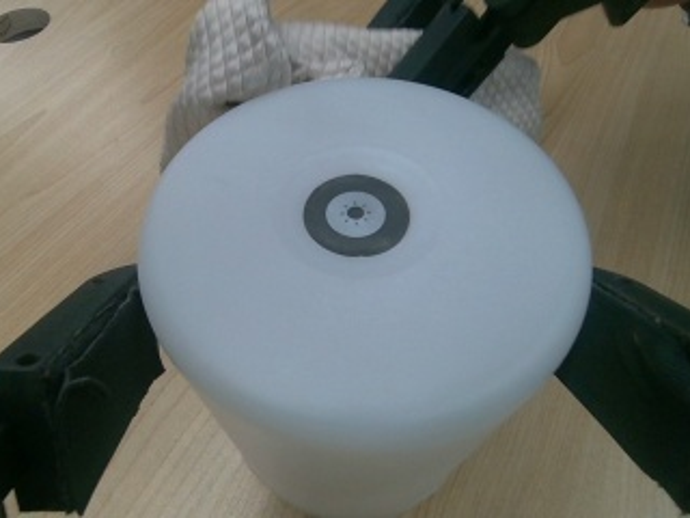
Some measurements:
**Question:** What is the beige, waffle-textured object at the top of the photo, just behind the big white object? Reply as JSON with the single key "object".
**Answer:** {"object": "cloth"}

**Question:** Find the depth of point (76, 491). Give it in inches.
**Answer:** 2.6 inches

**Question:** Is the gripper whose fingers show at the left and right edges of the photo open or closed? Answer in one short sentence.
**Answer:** The gripper is open, with its fingers spread wide apart.

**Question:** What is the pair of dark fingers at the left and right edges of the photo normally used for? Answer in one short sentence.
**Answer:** They are used for grasping and holding objects.

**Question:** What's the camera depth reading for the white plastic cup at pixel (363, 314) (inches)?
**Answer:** 2.6 inches

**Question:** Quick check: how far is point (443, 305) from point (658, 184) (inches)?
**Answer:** 9.8 inches

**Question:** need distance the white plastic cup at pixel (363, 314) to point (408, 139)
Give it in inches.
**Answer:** 1.4 inches

